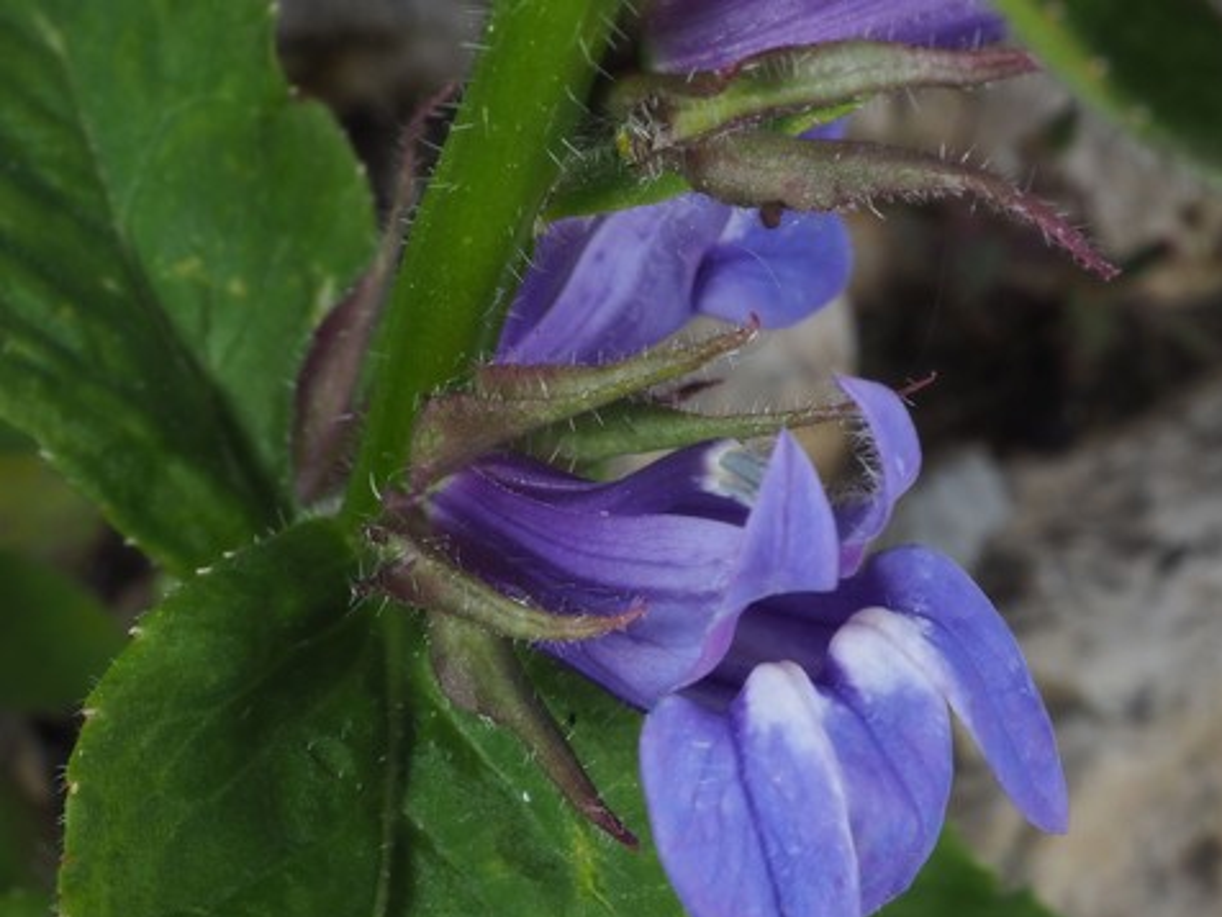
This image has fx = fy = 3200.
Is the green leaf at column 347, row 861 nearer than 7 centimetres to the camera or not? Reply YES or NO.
NO
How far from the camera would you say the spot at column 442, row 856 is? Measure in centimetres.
12.1 centimetres
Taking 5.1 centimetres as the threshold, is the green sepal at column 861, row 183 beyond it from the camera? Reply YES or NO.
YES
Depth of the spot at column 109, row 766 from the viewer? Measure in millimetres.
116 millimetres
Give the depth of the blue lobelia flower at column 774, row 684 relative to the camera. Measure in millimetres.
110 millimetres
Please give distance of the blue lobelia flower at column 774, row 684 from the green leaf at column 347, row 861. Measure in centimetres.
2.0 centimetres
